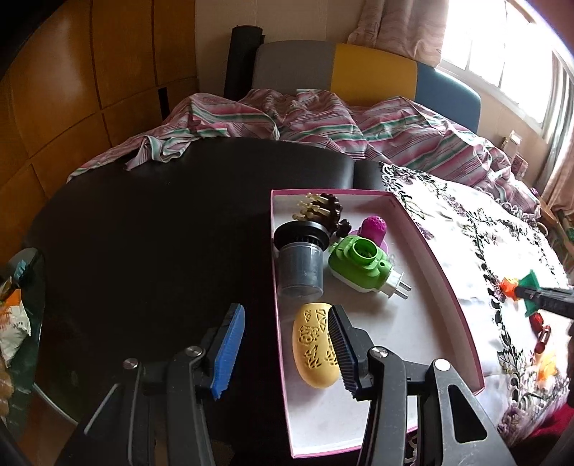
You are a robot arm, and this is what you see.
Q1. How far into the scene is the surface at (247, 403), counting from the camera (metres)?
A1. 0.15 metres.

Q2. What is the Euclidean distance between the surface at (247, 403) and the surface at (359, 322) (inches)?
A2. 5 inches.

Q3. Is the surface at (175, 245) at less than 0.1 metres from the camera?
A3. No.

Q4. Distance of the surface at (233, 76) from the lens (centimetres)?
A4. 86 centimetres.

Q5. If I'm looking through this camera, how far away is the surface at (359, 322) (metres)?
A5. 0.20 metres.

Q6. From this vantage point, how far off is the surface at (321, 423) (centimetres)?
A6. 14 centimetres.

